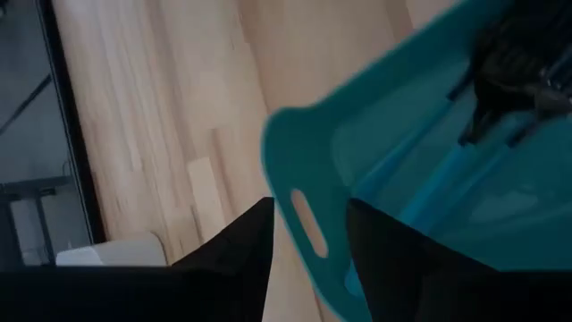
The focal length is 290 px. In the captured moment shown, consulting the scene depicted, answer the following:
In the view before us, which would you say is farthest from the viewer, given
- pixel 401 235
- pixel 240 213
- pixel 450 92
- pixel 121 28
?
pixel 121 28

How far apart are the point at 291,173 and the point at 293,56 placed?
11.9 cm

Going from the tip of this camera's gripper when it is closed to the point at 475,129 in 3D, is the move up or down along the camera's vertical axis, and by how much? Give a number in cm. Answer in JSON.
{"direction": "up", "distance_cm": 4.0}

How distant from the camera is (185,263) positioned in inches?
2.39

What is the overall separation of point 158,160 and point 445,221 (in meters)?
0.34

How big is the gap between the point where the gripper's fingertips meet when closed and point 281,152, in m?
0.09

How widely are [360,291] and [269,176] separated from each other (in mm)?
92

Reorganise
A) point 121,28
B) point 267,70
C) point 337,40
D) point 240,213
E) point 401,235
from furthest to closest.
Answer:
point 121,28, point 240,213, point 267,70, point 337,40, point 401,235

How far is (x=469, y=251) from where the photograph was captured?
0.615 feet

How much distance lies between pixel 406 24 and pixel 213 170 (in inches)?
9.30

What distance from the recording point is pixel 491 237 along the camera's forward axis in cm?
18.5

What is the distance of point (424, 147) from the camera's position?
8.13 inches

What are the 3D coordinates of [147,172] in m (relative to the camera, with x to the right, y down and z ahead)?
(-0.195, 0.011, 0.401)

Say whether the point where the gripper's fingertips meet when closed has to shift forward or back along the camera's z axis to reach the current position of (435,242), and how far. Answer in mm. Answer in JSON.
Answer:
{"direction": "back", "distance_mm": 39}

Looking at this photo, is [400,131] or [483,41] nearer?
[483,41]

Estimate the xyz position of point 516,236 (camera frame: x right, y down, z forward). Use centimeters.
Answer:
(14.0, 4.5, 17.6)

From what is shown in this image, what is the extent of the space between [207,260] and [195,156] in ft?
0.99

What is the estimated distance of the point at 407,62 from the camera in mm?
179

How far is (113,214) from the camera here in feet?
1.52

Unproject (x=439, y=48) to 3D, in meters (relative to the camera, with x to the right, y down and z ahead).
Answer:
(0.093, -0.071, 0.176)

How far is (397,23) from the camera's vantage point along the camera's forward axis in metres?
0.21

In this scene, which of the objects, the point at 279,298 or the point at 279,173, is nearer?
the point at 279,173

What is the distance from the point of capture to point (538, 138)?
0.558ft

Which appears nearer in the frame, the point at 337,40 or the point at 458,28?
the point at 458,28

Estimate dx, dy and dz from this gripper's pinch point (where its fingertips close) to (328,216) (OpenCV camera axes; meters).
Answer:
(0.019, 0.019, 0.100)

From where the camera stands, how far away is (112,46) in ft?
1.37

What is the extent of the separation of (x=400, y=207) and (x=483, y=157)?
0.07 metres
